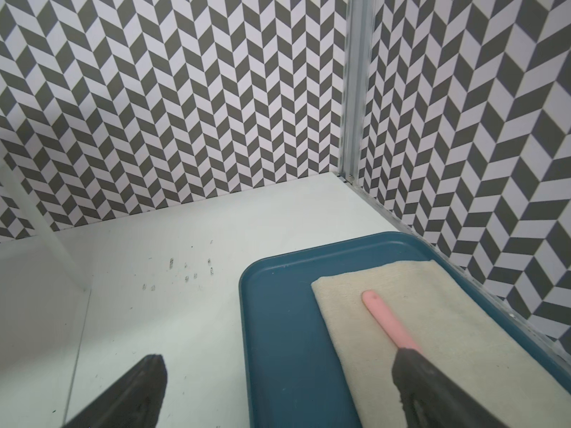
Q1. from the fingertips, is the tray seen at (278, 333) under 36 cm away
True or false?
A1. true

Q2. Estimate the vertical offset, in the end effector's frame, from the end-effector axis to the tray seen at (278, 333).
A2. down by 10.4 cm

